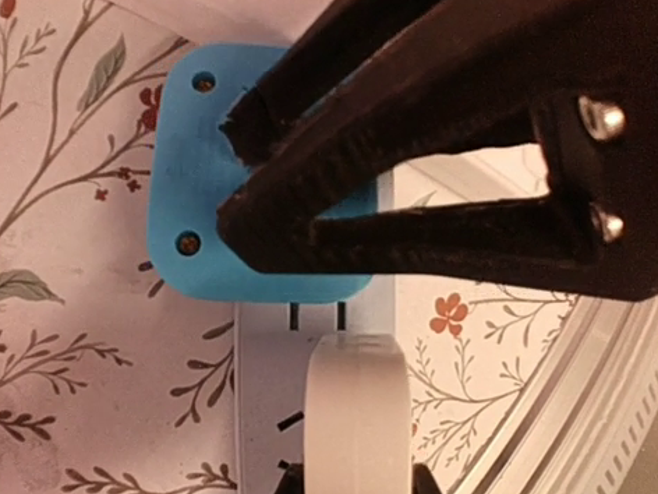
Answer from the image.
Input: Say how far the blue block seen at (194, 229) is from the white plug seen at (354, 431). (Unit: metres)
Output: 0.059m
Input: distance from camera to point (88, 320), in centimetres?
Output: 12.8cm
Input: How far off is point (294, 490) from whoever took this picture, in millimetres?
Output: 80mm
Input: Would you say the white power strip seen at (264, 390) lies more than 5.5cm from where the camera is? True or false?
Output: true
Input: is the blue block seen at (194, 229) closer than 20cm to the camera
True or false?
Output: true
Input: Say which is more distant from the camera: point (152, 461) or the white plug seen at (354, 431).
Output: point (152, 461)
